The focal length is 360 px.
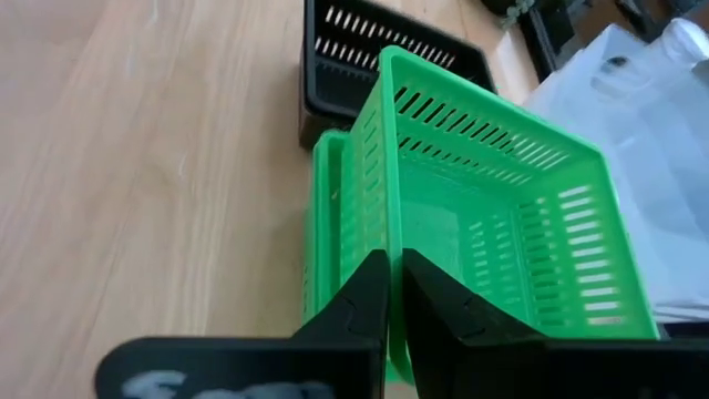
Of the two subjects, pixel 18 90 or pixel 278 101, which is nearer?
pixel 18 90

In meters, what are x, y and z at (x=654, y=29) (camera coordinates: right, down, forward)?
(2.198, -1.269, 2.622)

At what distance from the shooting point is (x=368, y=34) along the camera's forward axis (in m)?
0.270

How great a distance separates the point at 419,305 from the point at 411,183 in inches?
4.91

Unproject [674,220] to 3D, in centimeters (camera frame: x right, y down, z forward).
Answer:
(26.3, 1.5, 29.4)

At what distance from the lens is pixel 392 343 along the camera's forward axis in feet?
0.296

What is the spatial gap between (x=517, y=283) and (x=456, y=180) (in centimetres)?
7.0

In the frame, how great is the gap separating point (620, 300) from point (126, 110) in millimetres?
278

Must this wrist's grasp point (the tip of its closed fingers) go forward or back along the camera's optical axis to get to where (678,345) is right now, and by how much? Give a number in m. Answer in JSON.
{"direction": "back", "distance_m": 0.075}

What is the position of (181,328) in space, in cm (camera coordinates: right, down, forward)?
(-8.3, 6.0, 16.9)

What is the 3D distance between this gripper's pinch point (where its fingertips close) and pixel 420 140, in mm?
89

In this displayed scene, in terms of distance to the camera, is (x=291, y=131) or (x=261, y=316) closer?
(x=261, y=316)

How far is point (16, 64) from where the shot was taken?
184mm

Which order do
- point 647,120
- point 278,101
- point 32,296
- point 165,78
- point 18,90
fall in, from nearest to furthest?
point 32,296, point 18,90, point 165,78, point 278,101, point 647,120

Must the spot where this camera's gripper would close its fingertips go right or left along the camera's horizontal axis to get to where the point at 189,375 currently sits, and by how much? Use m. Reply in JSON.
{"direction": "left", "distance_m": 0.027}

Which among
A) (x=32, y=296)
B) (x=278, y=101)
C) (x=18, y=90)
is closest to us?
(x=32, y=296)

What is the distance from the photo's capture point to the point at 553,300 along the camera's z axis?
19.9 cm

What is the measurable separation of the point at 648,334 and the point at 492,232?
0.086 metres

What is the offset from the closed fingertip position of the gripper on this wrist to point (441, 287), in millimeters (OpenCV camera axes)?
(8, 0, -32)

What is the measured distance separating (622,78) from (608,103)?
0.029m

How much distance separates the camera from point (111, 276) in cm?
16.5

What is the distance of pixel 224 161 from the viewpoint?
215 mm

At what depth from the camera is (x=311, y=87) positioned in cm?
19.4

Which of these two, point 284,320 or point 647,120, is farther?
point 647,120

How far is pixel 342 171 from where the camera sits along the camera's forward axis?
0.167 meters

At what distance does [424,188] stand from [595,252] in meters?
0.094

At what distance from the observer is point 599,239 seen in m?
0.186
